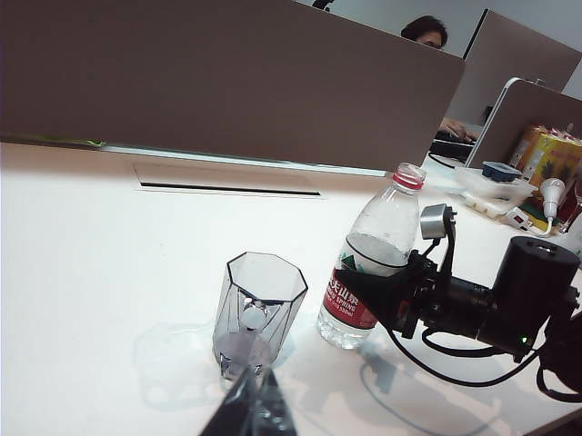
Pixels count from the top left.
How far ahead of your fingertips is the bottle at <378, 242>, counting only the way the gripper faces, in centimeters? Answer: 29.5 cm
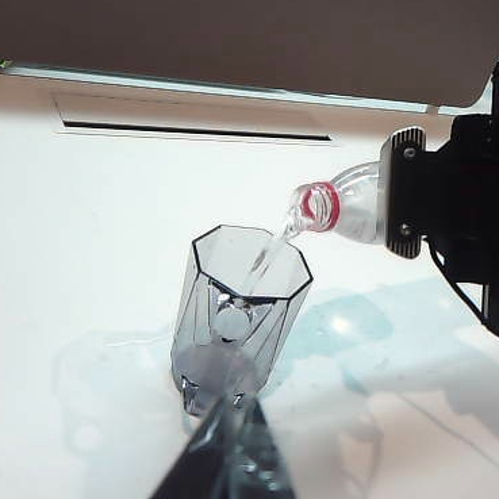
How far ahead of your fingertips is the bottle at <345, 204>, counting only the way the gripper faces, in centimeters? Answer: 28.6 cm
